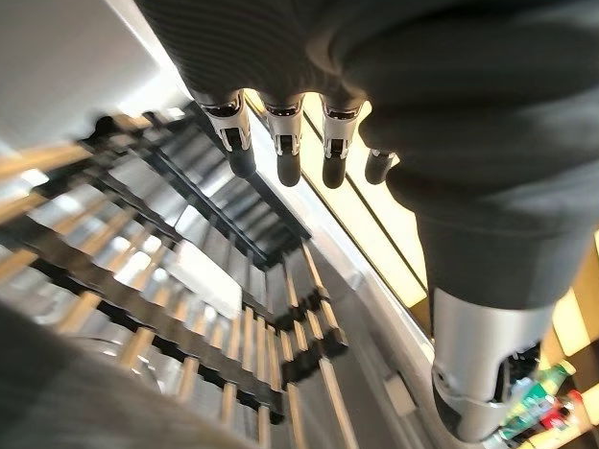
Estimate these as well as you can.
Relative to the camera, the surface at column 33, row 392 sits at a depth of 6.2 centimeters.
As far as I can tell, the surface at column 229, row 13 is 6.4 centimeters from the camera.
The surface at column 11, row 428 and the surface at column 202, row 52 differ in depth, and the closer of them is the surface at column 11, row 428.
